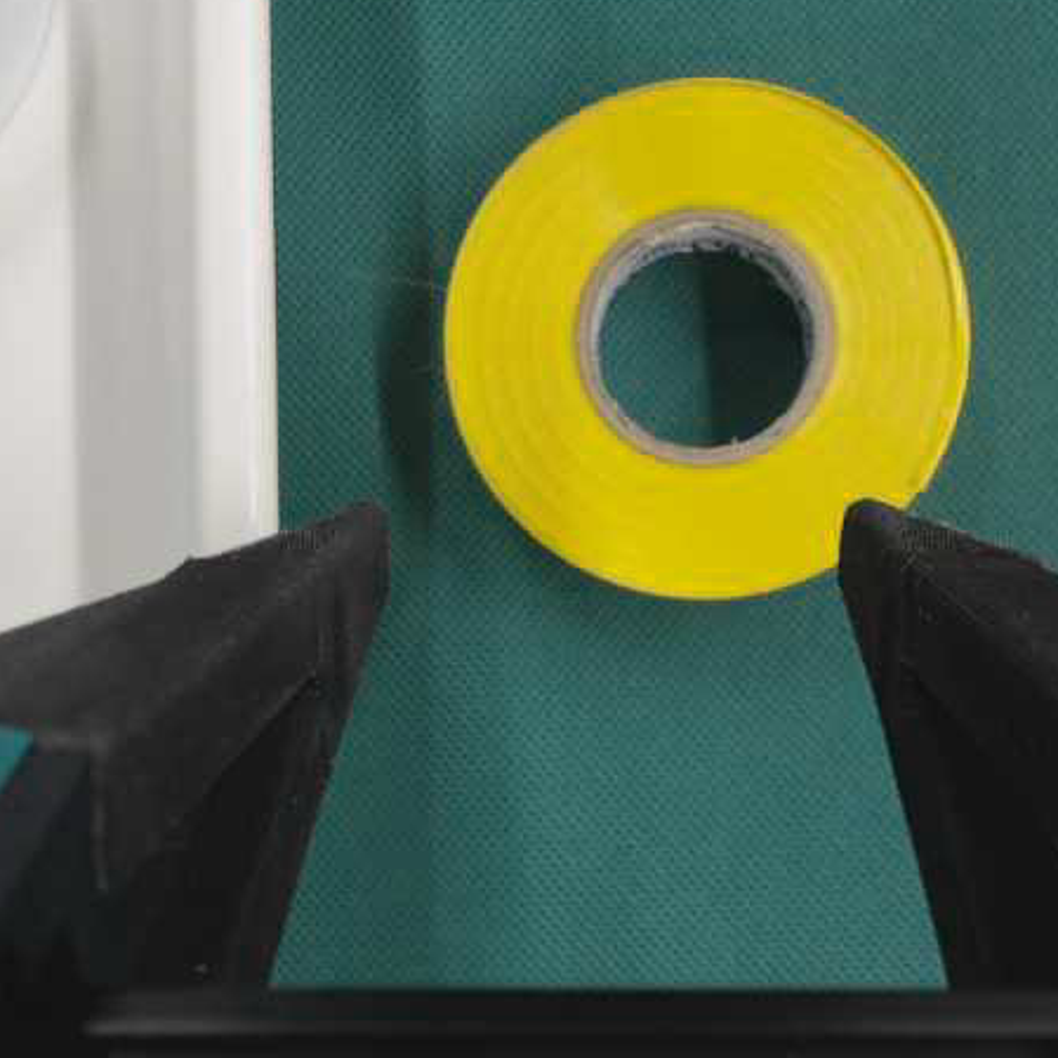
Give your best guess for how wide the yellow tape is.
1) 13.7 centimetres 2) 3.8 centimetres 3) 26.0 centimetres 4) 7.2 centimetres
4) 7.2 centimetres
